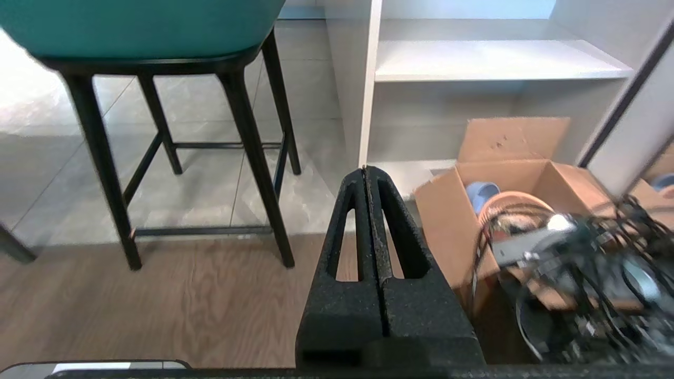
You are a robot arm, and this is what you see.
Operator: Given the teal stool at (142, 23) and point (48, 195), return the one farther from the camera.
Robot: Point (48, 195)
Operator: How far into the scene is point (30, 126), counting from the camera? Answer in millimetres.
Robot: Approximately 1347 mm
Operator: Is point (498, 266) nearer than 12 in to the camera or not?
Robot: No
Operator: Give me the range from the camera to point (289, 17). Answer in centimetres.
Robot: Approximately 228.9 cm
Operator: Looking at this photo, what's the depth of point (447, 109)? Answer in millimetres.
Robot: Approximately 1147 mm
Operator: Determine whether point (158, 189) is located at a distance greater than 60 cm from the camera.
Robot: Yes
